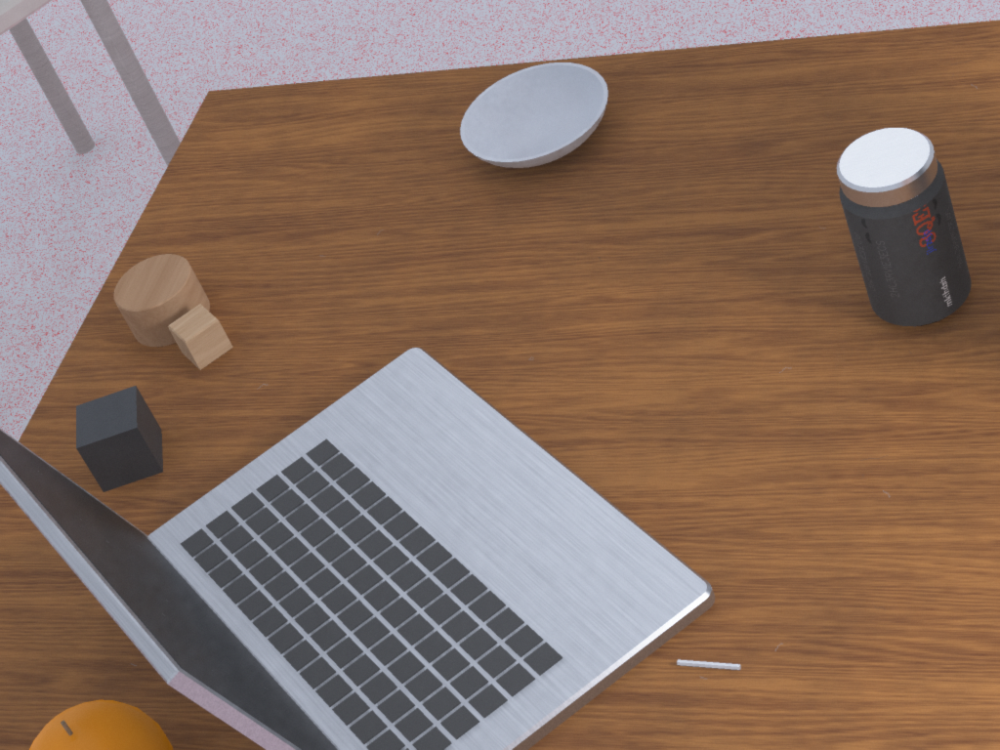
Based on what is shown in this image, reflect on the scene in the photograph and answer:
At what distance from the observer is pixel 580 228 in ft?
5.16

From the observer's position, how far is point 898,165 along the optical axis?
1.34 metres

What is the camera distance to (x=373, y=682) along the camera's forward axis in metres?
1.32

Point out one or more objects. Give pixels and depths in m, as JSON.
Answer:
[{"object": "jar", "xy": [903, 227], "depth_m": 1.348}]

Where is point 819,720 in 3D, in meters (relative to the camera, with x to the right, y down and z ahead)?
(0.164, 0.177, 1.223)

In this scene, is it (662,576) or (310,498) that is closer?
(662,576)

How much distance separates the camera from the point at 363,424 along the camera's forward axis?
58.36 inches

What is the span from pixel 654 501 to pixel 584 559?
0.199 ft

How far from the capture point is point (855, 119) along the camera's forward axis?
5.133ft

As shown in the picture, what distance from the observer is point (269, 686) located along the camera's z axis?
1295mm

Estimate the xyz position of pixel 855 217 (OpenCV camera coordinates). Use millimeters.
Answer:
(202, -90, 1357)

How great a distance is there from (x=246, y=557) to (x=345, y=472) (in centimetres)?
8.1

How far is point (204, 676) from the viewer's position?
1151 millimetres

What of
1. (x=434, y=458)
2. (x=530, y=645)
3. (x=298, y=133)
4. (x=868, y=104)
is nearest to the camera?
(x=530, y=645)

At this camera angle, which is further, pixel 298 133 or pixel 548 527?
pixel 298 133

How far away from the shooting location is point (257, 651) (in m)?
1.37

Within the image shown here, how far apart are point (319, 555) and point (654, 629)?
229 mm

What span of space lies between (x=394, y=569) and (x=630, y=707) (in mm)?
184
